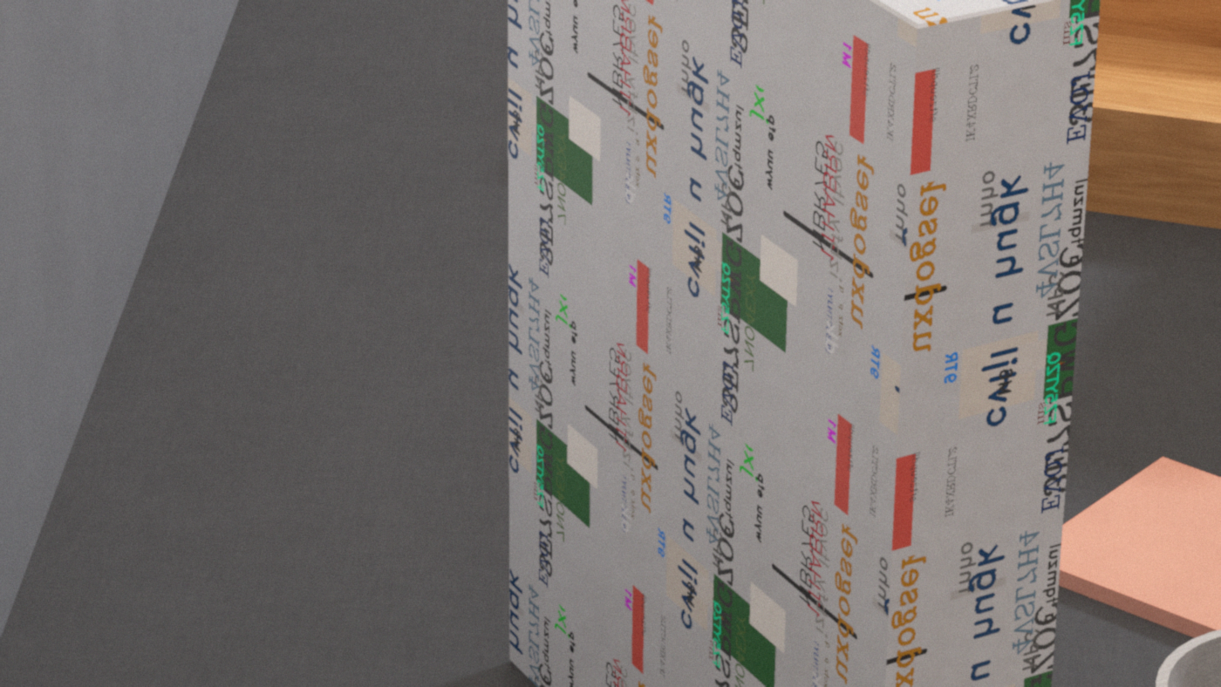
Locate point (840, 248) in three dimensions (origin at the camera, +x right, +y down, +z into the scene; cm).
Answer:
(5.7, -2.3, 95.2)

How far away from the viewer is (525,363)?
1130mm

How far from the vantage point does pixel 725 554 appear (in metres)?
1.04

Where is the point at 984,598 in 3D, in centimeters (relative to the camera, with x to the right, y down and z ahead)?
(9.6, 6.5, 98.4)

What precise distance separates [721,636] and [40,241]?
30.7cm

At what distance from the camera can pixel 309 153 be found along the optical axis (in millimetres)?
1531

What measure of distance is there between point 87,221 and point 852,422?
43.8cm

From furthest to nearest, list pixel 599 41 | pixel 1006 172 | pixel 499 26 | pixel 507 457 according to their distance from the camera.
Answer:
pixel 499 26 > pixel 507 457 > pixel 599 41 > pixel 1006 172

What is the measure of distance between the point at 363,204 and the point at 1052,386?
56.6cm

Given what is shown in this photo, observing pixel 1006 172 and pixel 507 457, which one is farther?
pixel 507 457

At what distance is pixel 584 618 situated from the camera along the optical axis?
1.13 m

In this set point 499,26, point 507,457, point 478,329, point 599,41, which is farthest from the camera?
point 499,26

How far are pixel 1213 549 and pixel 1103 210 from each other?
0.27 meters

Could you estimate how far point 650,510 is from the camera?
1.08m

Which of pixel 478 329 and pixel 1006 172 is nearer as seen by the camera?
pixel 1006 172

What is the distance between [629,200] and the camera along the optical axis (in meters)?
1.05

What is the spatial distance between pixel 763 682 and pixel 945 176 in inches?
7.13

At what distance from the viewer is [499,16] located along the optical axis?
1.67m

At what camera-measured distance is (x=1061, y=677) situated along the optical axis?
1181 millimetres

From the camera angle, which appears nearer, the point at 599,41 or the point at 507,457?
the point at 599,41

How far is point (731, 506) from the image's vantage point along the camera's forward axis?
3.389 ft

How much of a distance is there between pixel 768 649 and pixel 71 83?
0.38 metres

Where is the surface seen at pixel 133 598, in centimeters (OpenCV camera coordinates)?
(-15.2, 8.1, 121.8)
